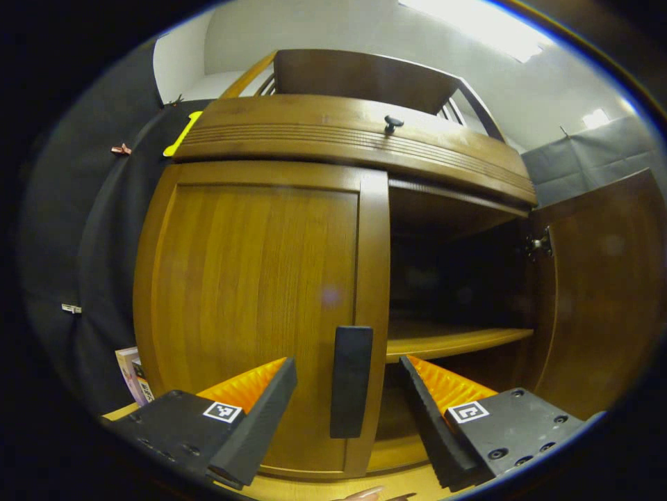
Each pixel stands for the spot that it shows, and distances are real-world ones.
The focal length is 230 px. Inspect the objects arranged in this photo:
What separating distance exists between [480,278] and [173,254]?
1.716 ft

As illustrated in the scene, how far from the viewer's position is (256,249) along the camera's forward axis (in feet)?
0.665

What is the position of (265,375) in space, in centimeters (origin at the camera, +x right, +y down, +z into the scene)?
(-4.4, 8.9, 11.6)

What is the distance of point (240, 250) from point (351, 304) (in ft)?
0.396

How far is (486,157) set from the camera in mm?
258

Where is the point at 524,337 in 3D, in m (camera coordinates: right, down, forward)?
(0.291, 0.151, 0.221)

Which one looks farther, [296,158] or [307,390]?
[296,158]

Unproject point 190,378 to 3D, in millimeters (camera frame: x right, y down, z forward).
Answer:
(-155, 151, 162)

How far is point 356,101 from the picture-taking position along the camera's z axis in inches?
10.42

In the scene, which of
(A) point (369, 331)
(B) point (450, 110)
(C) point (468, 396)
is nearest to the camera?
(C) point (468, 396)

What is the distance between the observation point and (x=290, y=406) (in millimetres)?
173

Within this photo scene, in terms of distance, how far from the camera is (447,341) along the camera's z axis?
9.82 inches

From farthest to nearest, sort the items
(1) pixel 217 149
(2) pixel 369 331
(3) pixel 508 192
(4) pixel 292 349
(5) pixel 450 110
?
(5) pixel 450 110 > (3) pixel 508 192 > (1) pixel 217 149 > (4) pixel 292 349 > (2) pixel 369 331

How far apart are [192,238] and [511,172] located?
460mm

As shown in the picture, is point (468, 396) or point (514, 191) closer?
point (468, 396)

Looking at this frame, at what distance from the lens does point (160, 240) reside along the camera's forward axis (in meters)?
0.184

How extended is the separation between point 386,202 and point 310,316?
0.505 feet

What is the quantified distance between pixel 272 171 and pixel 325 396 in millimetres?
269

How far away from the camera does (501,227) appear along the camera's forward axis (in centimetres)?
33.8

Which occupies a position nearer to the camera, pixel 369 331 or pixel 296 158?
pixel 369 331

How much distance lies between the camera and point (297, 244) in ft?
0.683

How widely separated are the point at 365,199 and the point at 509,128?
2277 mm

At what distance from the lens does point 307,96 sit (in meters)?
0.260
